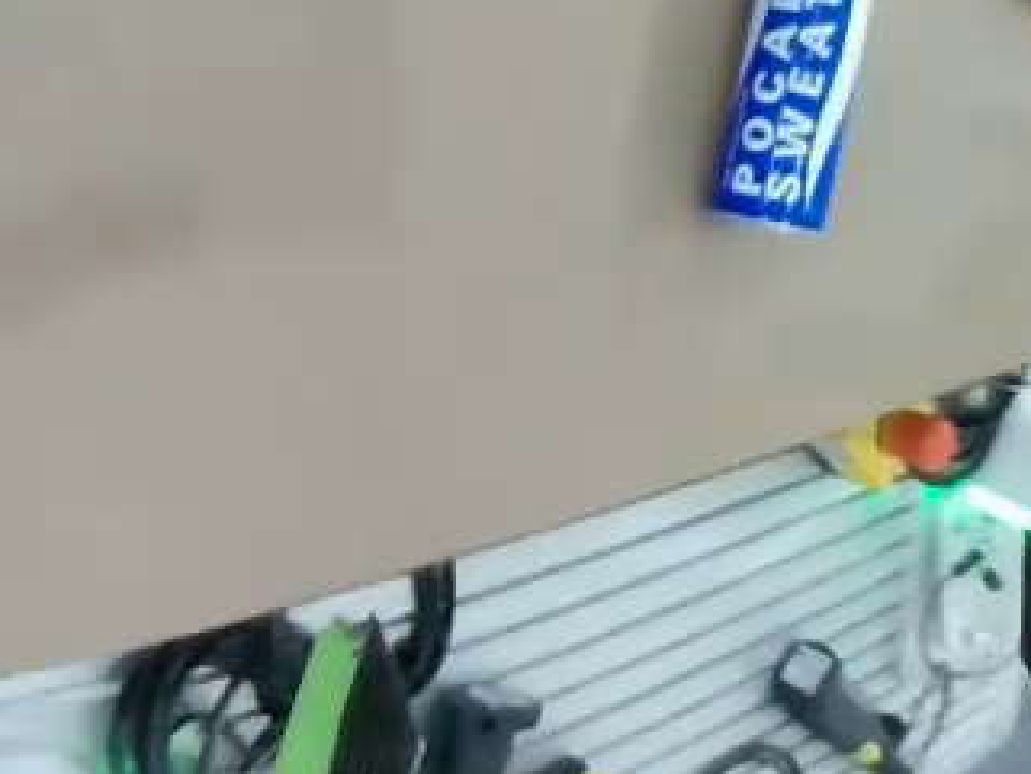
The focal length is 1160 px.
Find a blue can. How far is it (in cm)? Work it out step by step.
Location: (794, 81)
Endpoints: (740, 68), (850, 91)
Size in pixels = sqrt((850 - 740)**2 + (91 - 68)**2) = 112 px
True size ~ 5.0 cm
Distance from the camera = focal length * true size / size in pixels = 1160 * 5.0 / 112 = 51.8 cm
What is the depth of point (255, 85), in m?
0.381
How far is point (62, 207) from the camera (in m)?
0.344
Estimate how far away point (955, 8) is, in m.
0.634
